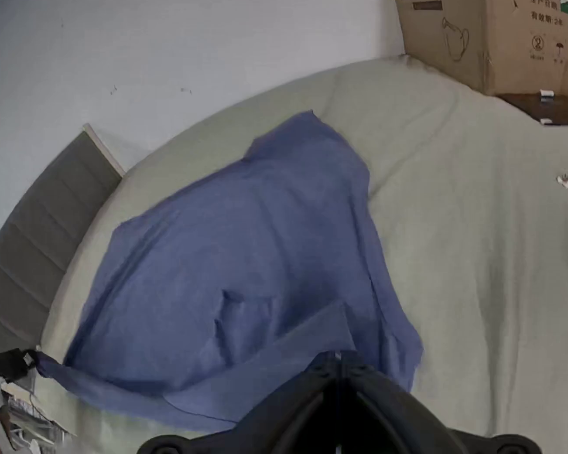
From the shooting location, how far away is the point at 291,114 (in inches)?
23.99

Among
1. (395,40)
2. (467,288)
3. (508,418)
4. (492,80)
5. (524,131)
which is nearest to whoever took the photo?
(508,418)

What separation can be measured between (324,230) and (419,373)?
0.180m

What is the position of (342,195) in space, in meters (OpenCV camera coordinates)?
(0.073, -0.041, 0.307)

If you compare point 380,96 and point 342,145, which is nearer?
point 342,145

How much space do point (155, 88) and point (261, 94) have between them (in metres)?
0.518

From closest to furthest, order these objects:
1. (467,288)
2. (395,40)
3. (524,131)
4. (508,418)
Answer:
(508,418) → (467,288) → (524,131) → (395,40)

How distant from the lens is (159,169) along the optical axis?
82.2cm

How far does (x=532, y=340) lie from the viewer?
0.110 m

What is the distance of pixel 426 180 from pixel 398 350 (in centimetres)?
21.4

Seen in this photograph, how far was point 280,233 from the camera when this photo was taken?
0.990 ft

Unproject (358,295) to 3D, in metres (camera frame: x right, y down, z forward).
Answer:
(0.066, 0.061, 0.209)

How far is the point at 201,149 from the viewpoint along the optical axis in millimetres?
726

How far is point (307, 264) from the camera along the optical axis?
0.255 metres

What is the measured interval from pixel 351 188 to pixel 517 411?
29.9cm

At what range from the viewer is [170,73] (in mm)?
916

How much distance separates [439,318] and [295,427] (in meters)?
0.168

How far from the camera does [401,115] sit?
407mm

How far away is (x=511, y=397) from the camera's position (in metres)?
0.094

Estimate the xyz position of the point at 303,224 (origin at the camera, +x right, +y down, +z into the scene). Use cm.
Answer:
(2.4, -0.3, 30.1)

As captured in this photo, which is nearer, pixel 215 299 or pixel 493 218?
pixel 493 218

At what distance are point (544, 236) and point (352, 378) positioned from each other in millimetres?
257

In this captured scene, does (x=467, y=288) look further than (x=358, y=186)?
No
